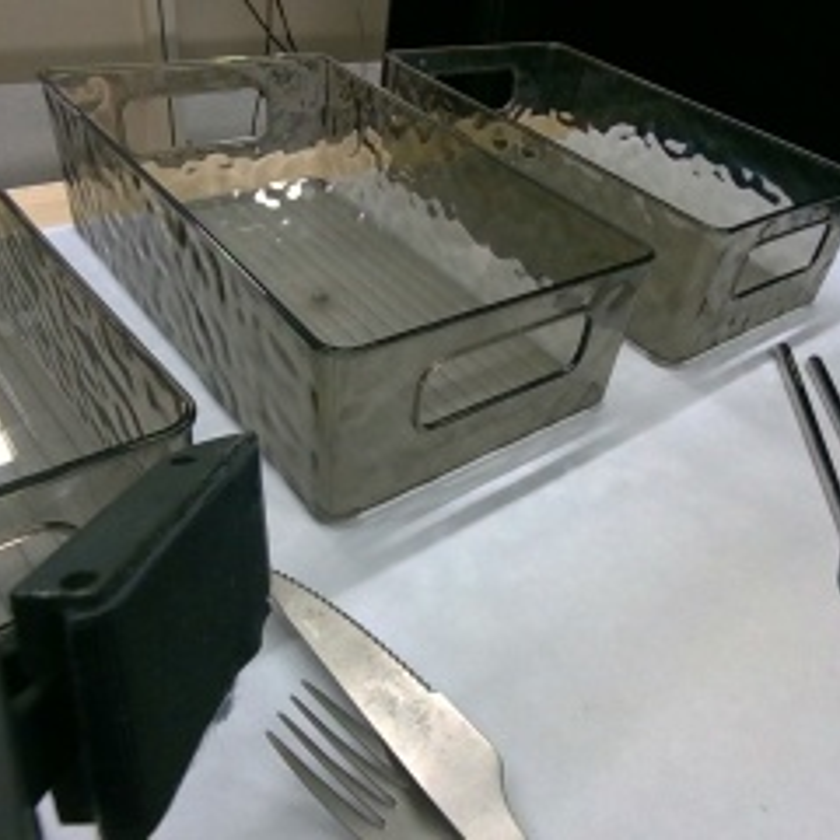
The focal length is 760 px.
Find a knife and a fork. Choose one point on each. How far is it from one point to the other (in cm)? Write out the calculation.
Knife: at (449, 757), depth ≈ 20.0 cm
Fork: at (376, 799), depth ≈ 19.6 cm
Offset across the image ≈ 2.1 cm
Depth offset = 20.0 − 19.6 = 0.4 cm
Distance = √(offset across the image² + depth offset²) = √(2.1² + 0.4²) = 2.1 cm
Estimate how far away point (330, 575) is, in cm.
25.1
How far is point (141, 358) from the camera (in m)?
0.204
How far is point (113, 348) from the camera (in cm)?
22.0
